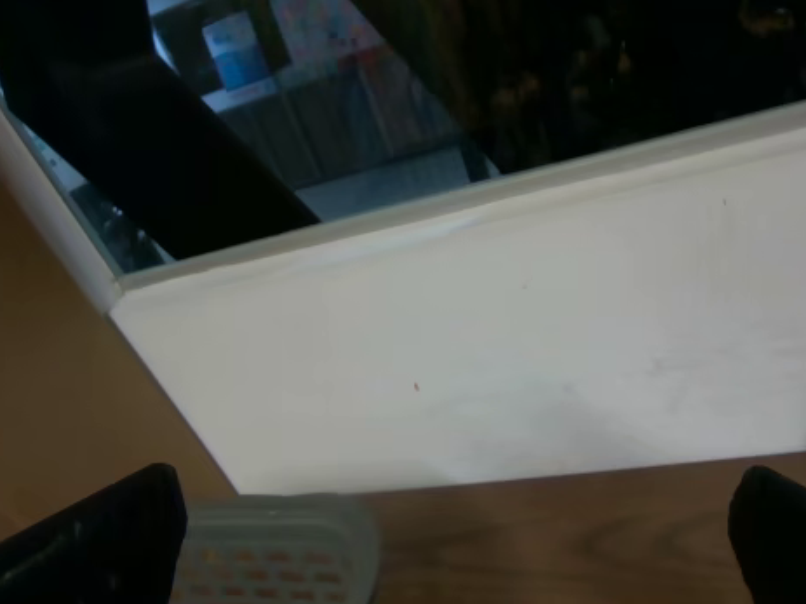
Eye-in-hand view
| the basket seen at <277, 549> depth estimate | 405 mm. |
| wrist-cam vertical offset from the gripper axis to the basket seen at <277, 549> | Down 269 mm. |
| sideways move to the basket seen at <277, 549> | Left 126 mm. |
